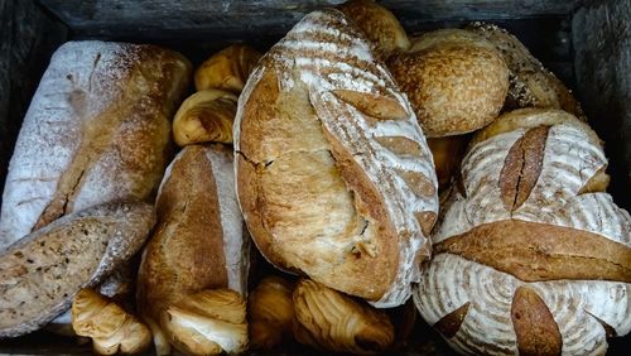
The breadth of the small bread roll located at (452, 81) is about 10.7cm.
